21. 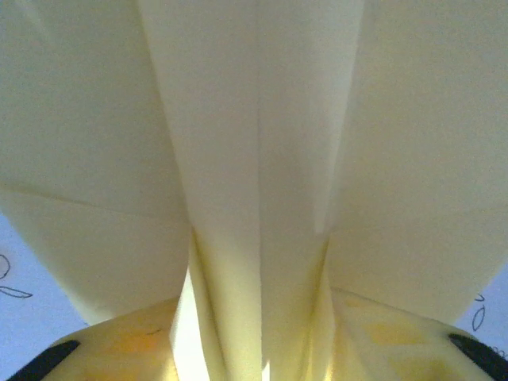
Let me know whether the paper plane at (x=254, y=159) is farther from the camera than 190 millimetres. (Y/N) N
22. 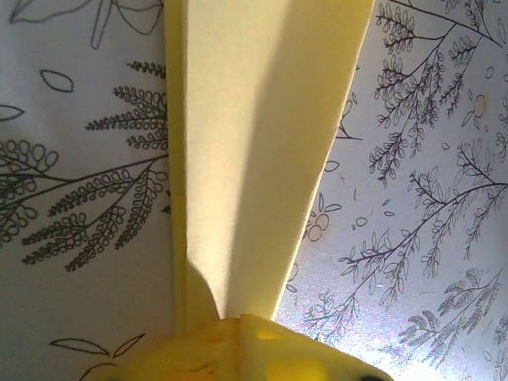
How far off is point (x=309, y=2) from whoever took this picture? about 93 millimetres
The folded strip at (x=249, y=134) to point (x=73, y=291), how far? about 49 millimetres
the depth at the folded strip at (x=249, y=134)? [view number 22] about 88 millimetres
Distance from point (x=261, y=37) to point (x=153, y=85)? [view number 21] about 36 millimetres
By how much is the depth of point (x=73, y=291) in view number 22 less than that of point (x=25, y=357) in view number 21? 25 millimetres
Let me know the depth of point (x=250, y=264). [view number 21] about 94 millimetres
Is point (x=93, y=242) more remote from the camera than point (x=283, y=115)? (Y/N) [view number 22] N
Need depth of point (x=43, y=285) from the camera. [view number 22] about 66 millimetres
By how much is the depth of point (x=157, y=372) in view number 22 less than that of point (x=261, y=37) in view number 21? 25 millimetres
